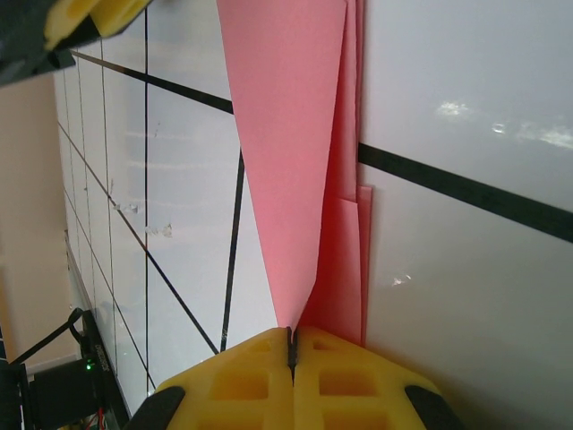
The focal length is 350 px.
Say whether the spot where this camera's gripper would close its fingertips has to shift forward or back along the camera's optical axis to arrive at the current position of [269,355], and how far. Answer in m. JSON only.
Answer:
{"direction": "back", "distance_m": 0.018}

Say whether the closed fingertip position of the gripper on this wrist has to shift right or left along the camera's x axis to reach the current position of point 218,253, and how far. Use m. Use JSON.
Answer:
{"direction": "left", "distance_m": 0.028}

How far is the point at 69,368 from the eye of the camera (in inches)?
15.25

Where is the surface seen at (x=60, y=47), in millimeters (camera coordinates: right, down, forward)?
(-73, -56, 113)

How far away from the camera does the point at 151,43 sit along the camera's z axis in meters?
0.167

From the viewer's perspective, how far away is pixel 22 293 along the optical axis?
2.033 feet

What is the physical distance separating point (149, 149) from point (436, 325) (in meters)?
0.169

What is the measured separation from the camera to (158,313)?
0.701ft

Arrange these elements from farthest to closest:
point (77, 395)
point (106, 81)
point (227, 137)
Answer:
point (77, 395) > point (106, 81) > point (227, 137)

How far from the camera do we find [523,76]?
0.051 metres

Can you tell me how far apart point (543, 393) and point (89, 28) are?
147 millimetres

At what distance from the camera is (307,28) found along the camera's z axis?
0.079 meters

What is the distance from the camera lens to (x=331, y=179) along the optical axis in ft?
0.268

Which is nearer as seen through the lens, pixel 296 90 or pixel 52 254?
pixel 296 90

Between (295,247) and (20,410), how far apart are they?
1.362ft

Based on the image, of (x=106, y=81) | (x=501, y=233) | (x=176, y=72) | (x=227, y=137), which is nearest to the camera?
(x=501, y=233)

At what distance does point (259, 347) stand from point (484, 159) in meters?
0.059

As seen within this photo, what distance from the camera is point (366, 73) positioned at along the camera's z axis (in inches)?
2.85

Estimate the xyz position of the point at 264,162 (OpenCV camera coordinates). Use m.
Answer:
(-0.006, -0.016, 0.099)

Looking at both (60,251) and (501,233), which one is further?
(60,251)

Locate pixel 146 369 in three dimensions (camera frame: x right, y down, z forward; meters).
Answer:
(-0.104, 0.111, 0.260)

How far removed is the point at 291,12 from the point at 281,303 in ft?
0.245

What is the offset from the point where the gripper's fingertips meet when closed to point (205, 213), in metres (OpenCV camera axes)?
(-0.035, -0.036, 0.050)

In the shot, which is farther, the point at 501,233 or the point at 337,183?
the point at 337,183

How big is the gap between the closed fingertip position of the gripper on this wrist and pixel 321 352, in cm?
1.9

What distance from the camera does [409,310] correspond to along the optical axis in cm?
7.1
